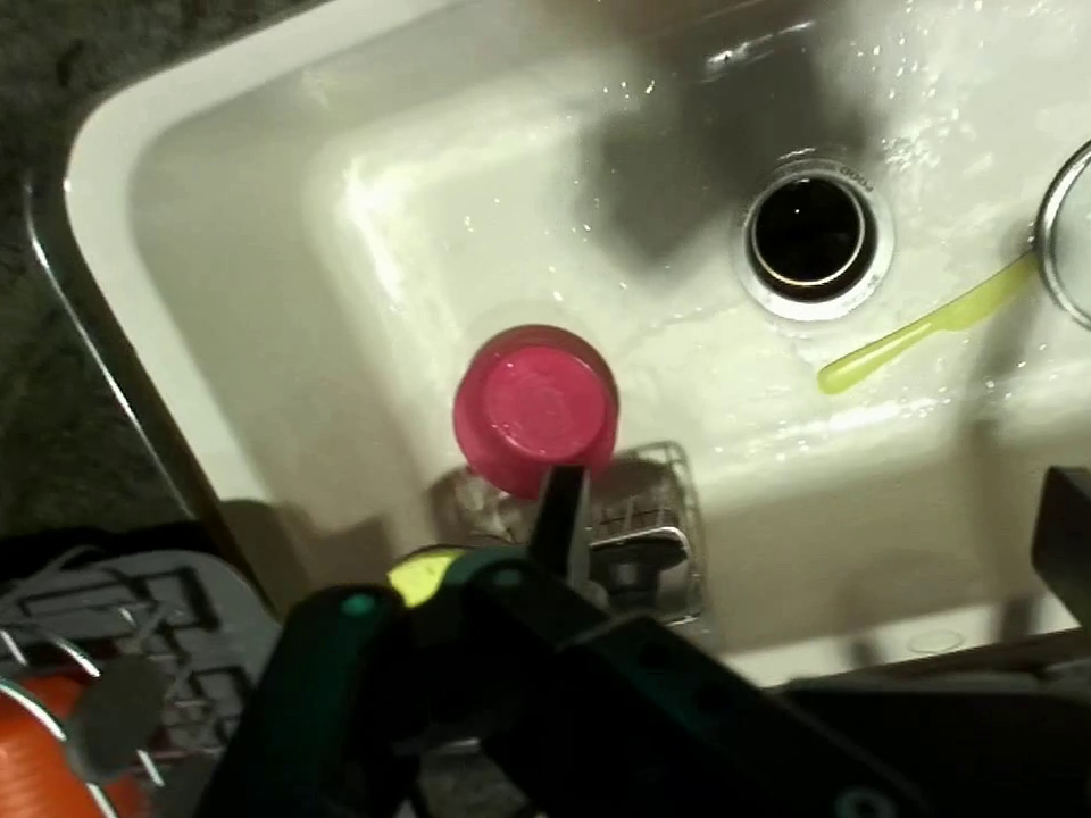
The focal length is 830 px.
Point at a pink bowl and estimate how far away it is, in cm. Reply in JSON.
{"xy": [544, 397], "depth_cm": 62.0}
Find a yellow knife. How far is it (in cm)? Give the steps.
Position in the image: (932, 324)
Edge pixels: (819, 391), (1037, 267)
Span in pixels = sqrt((1037 - 819)**2 + (391 - 267)**2) = 251 px
Real span ~ 16.9 cm
Depth = focal length * real span / span in pixels = 830 * 16.9 / 251 = 55.9 cm
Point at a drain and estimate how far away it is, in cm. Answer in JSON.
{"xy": [810, 233], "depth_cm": 58.3}
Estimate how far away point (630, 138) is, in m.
0.566
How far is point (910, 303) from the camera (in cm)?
59.1
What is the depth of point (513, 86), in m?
0.551
